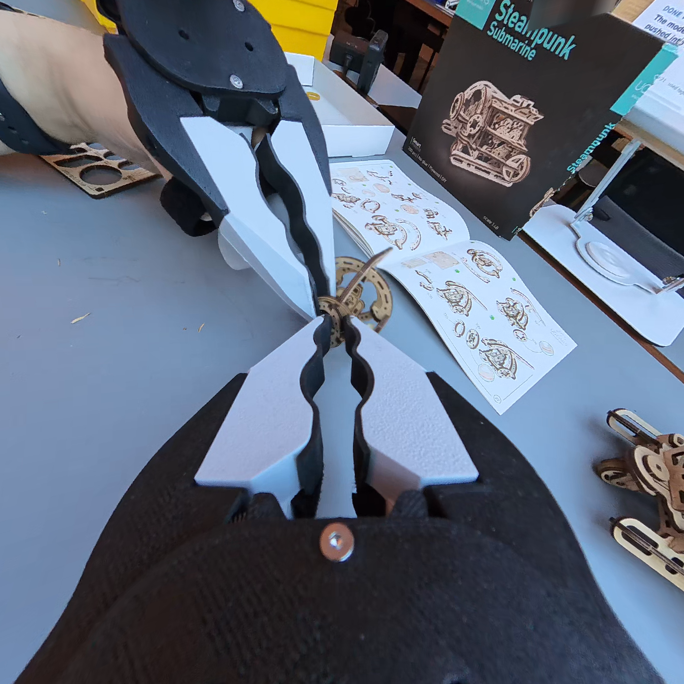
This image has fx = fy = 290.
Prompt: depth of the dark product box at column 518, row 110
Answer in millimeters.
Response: 282 mm

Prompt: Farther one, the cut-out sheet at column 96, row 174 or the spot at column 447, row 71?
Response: the spot at column 447, row 71

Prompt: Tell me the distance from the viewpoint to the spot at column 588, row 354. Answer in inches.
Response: 10.6 in

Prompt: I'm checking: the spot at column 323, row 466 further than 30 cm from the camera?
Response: no

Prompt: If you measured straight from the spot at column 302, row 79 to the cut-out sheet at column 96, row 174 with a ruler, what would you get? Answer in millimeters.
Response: 349 mm

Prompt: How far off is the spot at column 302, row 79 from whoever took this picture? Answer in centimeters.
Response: 41.9 cm

